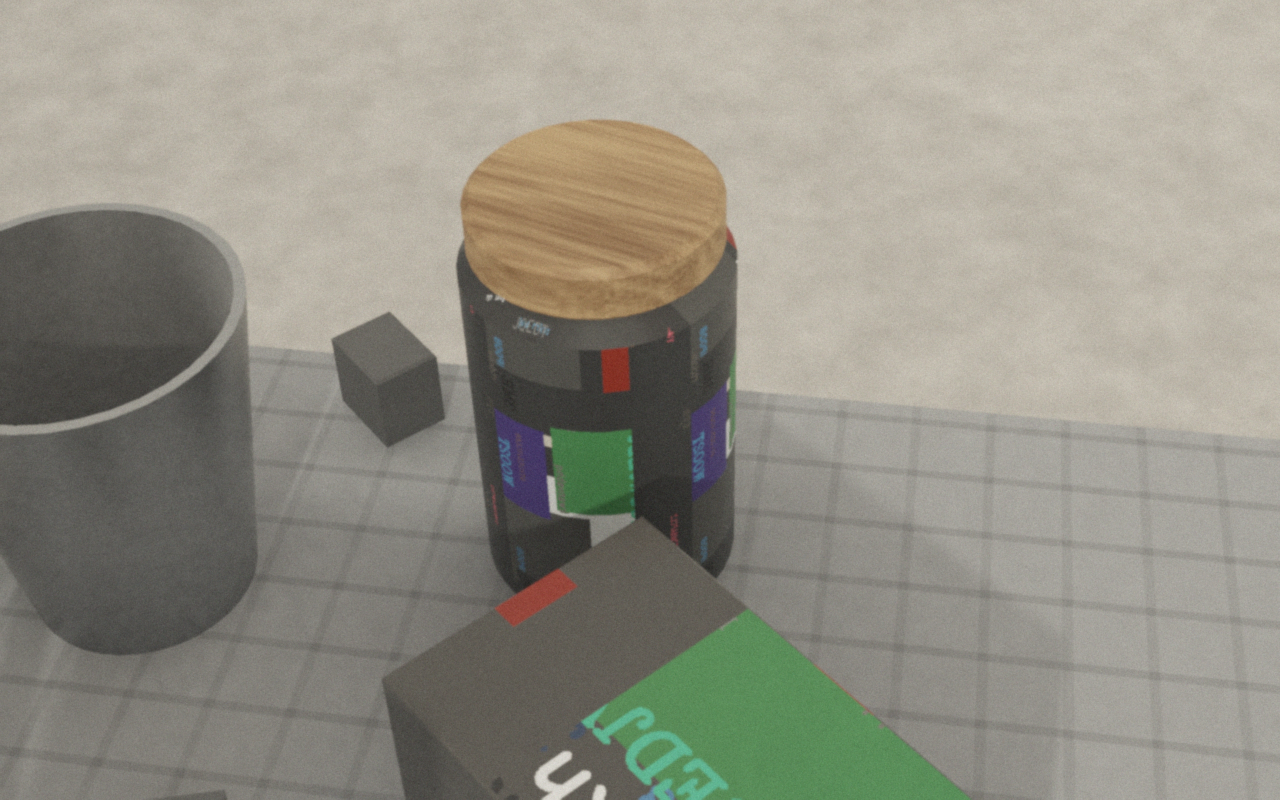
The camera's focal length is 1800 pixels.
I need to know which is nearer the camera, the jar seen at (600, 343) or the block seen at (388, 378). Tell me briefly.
Looks like the jar.
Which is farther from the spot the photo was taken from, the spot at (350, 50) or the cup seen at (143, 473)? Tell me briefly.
The spot at (350, 50) sits farther back.
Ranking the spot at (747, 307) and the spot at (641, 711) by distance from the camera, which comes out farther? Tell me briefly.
The spot at (747, 307) is more distant.
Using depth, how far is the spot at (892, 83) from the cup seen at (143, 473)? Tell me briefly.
Around 58.2 inches, point to point.
